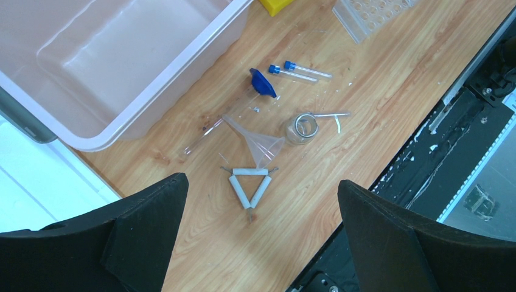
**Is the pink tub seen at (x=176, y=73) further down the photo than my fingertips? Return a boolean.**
False.

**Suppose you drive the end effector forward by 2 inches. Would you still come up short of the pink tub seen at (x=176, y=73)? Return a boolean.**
True

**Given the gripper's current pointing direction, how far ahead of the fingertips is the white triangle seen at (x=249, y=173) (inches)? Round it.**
About 6 inches, forward only.

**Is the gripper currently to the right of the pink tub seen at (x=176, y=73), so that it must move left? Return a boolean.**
True

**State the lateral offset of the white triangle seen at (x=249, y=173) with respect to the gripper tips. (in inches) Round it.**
Close to 1 inch left.

